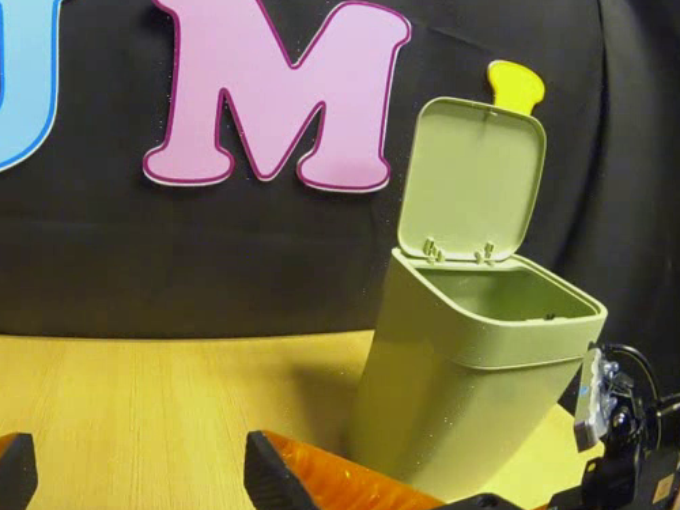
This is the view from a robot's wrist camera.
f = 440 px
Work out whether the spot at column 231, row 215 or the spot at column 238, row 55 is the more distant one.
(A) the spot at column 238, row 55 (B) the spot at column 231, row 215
B
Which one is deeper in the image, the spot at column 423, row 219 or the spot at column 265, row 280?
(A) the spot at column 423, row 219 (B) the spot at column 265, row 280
B
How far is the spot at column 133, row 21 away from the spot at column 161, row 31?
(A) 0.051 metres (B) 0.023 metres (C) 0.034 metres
C
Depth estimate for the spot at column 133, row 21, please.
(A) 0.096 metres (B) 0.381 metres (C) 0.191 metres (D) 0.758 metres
B
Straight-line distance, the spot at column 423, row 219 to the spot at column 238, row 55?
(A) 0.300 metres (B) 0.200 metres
A
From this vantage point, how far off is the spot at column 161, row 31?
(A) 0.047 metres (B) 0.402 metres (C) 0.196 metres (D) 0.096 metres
B
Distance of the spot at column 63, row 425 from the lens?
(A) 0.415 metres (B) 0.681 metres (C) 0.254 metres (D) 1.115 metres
A
